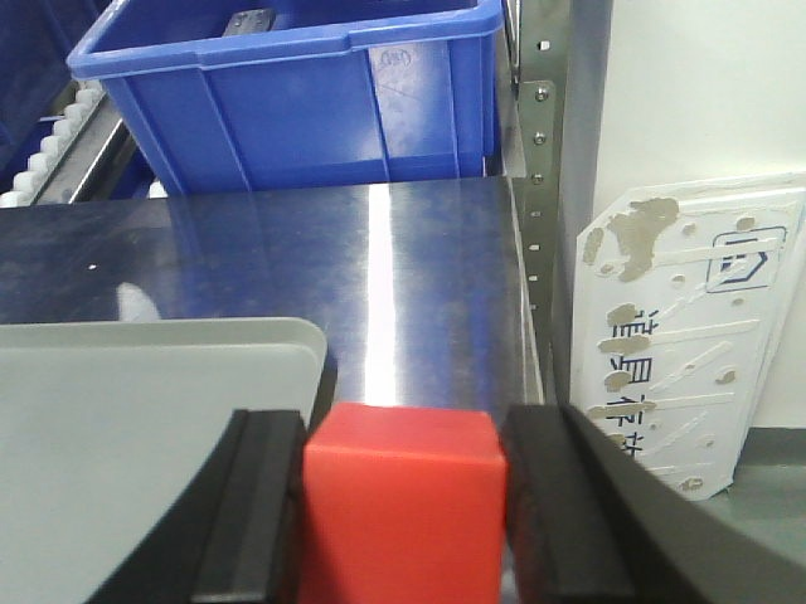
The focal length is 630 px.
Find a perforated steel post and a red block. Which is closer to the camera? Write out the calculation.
Perforated steel post: at (542, 189), depth ≈ 72.9 cm
Red block: at (403, 505), depth ≈ 10.2 cm
Comparison: 10.2 < 72.9
Closer: red block
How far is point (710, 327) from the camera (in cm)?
91.9
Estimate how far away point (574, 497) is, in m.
0.092
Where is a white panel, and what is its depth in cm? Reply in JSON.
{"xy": [686, 327], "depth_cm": 91.7}
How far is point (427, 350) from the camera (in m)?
0.395
